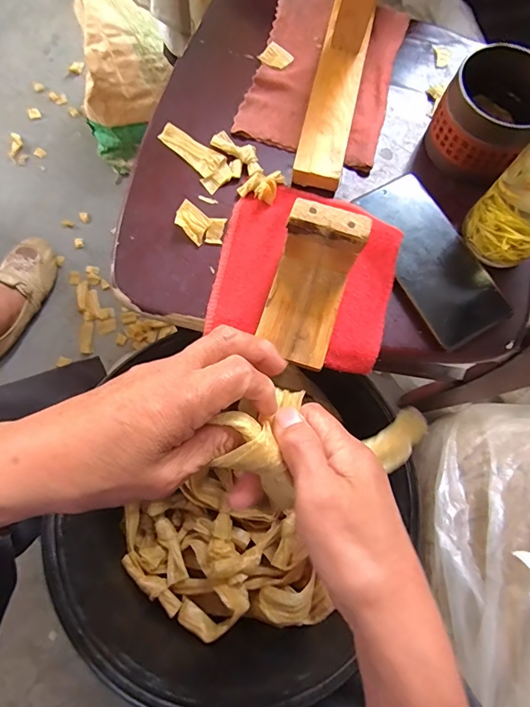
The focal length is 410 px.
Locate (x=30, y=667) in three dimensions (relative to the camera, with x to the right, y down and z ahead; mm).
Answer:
(-354, 471, 679)

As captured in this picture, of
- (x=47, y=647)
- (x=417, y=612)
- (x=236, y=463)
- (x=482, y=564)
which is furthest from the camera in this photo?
(x=47, y=647)

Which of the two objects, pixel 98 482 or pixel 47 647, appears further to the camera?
pixel 47 647

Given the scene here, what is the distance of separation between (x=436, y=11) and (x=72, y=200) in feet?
2.445

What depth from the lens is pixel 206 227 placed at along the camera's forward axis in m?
0.377

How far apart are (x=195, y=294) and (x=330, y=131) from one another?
8.09 inches

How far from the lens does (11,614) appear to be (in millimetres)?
692

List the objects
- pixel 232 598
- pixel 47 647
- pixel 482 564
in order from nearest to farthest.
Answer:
1. pixel 232 598
2. pixel 482 564
3. pixel 47 647

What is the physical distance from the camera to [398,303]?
0.374 meters

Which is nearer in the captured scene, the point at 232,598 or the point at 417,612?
the point at 417,612

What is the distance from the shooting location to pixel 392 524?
0.222 m

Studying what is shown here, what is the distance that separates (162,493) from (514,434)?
0.555 m

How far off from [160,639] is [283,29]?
2.213 ft

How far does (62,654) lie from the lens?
27.14 inches

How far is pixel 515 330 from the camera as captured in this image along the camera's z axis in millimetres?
367

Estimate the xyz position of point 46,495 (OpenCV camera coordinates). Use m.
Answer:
(-0.104, 0.066, 0.208)

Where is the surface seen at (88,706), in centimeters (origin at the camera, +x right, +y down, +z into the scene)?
(-26.2, 52.3, 67.2)

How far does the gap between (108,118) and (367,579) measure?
892 millimetres

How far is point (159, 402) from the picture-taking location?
21.6 centimetres

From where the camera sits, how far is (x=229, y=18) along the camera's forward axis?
448 mm

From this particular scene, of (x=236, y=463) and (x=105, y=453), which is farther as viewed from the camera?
(x=236, y=463)

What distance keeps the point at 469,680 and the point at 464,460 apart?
0.831ft

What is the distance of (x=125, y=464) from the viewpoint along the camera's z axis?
212 mm
